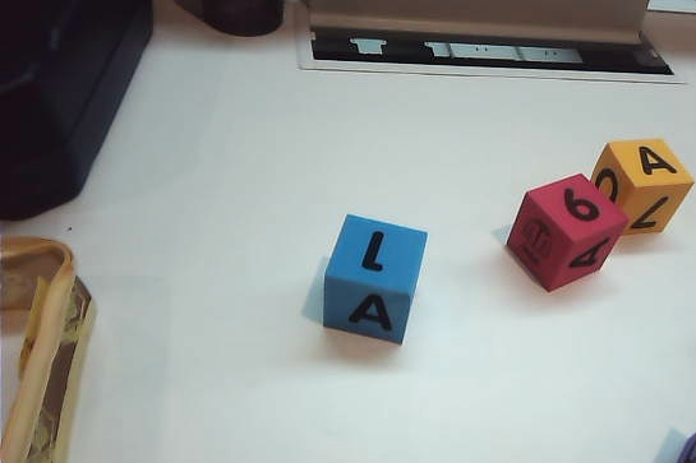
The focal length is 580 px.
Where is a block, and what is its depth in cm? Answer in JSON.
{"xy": [374, 279], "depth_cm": 32.1}
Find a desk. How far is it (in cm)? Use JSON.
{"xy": [230, 421], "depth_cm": 31.3}
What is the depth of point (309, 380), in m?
0.335
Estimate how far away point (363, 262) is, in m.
0.328
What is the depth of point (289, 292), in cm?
37.2
